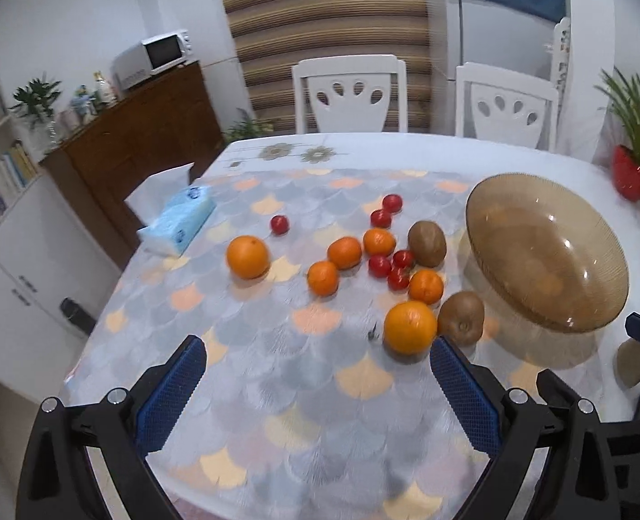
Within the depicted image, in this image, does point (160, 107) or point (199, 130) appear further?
point (199, 130)

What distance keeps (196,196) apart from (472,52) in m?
1.145

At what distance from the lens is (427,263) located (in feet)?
1.086

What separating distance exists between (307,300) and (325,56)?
1.754 metres

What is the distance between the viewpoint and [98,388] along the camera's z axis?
0.281 meters

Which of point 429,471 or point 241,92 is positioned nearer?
point 429,471

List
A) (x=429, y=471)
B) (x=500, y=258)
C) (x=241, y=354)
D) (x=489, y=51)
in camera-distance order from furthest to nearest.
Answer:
(x=489, y=51)
(x=500, y=258)
(x=241, y=354)
(x=429, y=471)

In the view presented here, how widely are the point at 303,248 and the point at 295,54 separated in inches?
67.04

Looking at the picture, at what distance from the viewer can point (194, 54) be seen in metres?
1.443

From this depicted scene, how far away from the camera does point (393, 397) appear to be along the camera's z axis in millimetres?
252

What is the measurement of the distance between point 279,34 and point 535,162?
5.520ft

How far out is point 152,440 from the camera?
0.196 ft

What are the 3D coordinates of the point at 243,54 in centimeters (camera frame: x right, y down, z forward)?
(-52.0, -141.6, 149.3)

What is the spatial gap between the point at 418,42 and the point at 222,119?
1.540 metres

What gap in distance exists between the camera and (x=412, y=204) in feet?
1.399

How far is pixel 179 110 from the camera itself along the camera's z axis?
4.476 ft

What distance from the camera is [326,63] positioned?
722 millimetres

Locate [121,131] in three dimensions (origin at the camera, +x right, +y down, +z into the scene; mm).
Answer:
(-965, -632, 1005)

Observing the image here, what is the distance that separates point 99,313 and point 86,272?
27.3 centimetres

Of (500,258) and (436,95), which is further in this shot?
(436,95)

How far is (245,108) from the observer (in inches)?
72.39

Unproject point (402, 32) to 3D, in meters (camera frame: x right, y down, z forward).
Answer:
(0.498, -1.366, 1.214)

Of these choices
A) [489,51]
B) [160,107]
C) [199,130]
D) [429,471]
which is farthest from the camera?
[199,130]
